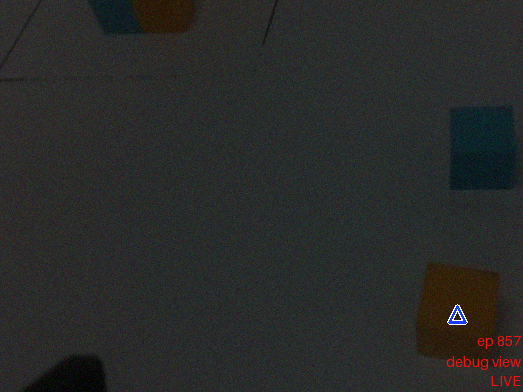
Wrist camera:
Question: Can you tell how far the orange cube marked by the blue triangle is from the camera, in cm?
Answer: Approximately 34.6cm

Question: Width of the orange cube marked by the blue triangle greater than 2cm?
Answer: Yep

